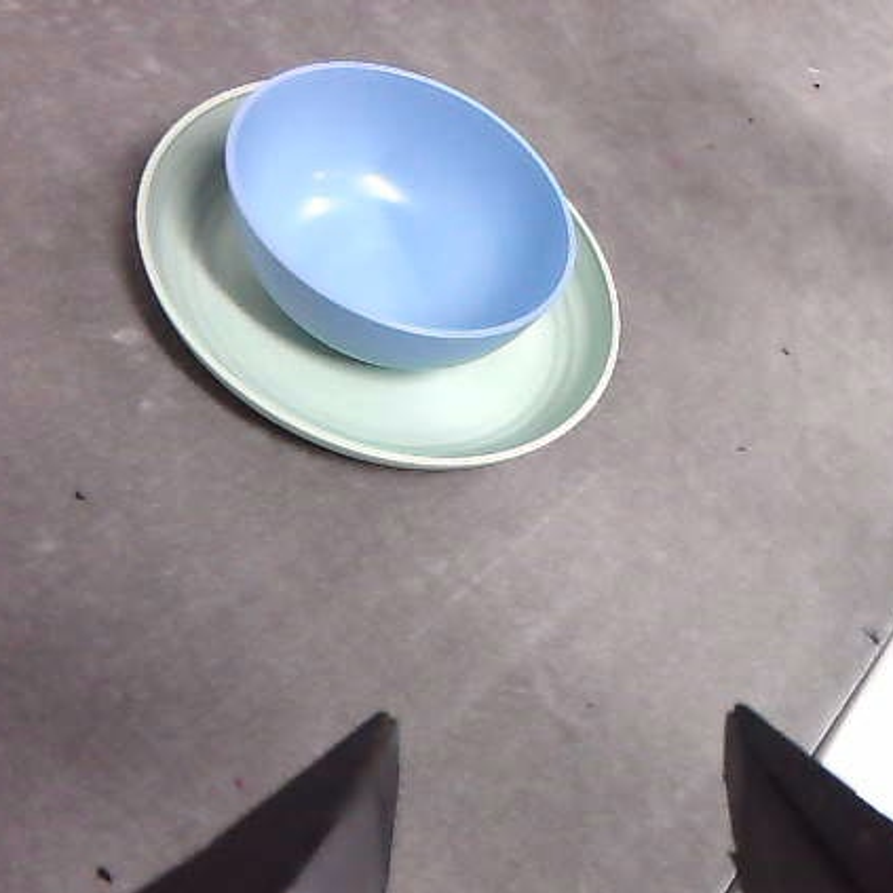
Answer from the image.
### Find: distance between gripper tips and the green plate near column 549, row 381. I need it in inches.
Around 12.5 in

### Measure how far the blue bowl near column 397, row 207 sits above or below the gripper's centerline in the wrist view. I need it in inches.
Up: 1.8 in

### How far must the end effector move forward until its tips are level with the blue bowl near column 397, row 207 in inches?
Around 14.0 in

